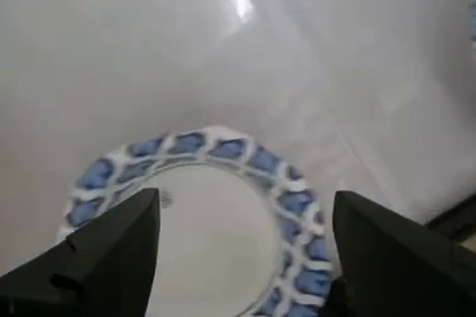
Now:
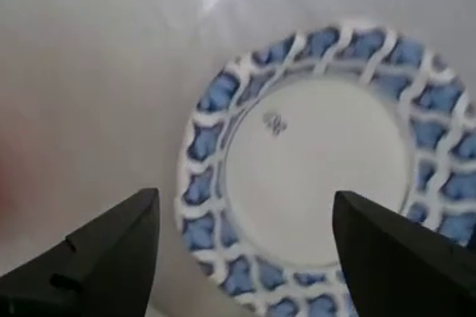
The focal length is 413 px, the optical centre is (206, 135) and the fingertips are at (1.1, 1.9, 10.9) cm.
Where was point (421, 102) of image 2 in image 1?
[281, 201]
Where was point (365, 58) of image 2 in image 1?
[232, 158]
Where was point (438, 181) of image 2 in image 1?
[293, 271]
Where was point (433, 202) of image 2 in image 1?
[287, 288]
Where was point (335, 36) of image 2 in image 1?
[202, 140]
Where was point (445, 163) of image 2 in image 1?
[299, 257]
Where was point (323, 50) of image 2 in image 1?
[195, 148]
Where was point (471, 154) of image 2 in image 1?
[316, 257]
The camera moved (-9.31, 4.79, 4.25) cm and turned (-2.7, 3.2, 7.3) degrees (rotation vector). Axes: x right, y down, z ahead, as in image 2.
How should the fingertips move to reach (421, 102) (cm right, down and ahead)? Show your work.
Match in image 1: (281, 201)
Lens distortion: small
Corrected for the turn = (281, 201) rotated by (2.7, -3.2, -7.3) degrees = (263, 172)
Disparity in x = 263 − 421 = -158 px
Pixels from centre = 263 − 206 = 57 px
Depth = (focal length × move right − pixels from centre × move ahead) / disparity = (413 × (-9.31) − 57 × 4.25) / (-158) = (-3845.03 − 242.25) / (-158) = -4087.28 / (-158) = 25.9 cm
Right of the camera = (x − centre x) × depth / focal length = (421 − 206) × 25.9 / 413 = 13.5 cm
Down from the camera = (y − centre y) × depth / focal length = (102 − 135) × 25.9 / 413 = -2.1 cm
From the fingertips = (right, down, depth) − fingertips = (13.5, -2.1, 25.9) − (1.1, 1.9, 10.9) = (12.4, -4.0, 15.0) cm
Between the fingers? no
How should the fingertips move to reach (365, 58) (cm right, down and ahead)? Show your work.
Match in image 1: (232, 158)
Lens distortion: small
Corrected for the turn = (232, 158) rotated by (2.7, -3.2, -7.3) degrees = (210, 137)
Disparity in x = 210 − 365 = -155 px
Pixels from centre = 210 − 206 = 4 px
Depth = (focal length × move right − pixels from centre × move ahead) / disparity = (413 × (-9.31) − 4 × 4.25) / (-155) = (-3845.03 − 17) / (-155) = -3862.03 / (-155) = 24.9 cm
Right of the camera = (x − centre x) × depth / focal length = (365 − 206) × 24.9 / 413 = 9.6 cm
Down from the camera = (y − centre y) × depth / focal length = (58 − 135) × 24.9 / 413 = -4.6 cm
From the fingertips = (right, down, depth) − fingertips = (9.6, -4.6, 24.9) − (1.1, 1.9, 10.9) = (8.5, -6.5, 14.0) cm
Between the fingers? no
